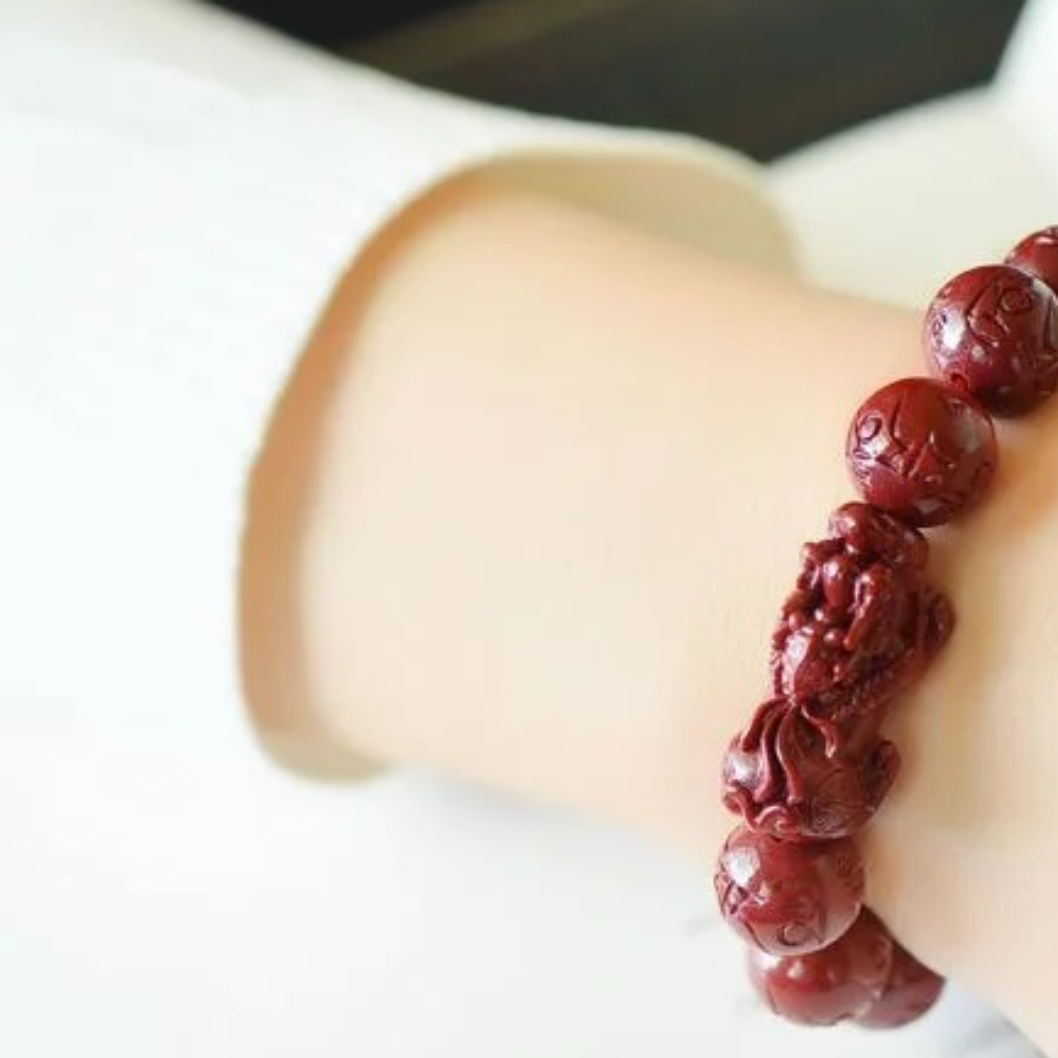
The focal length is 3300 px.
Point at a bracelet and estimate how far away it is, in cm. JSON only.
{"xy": [900, 614], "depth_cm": 29.3}
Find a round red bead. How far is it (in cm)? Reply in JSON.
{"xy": [998, 338], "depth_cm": 29.8}
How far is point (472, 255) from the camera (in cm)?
34.3
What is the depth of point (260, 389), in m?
0.339
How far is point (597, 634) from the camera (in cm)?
32.3
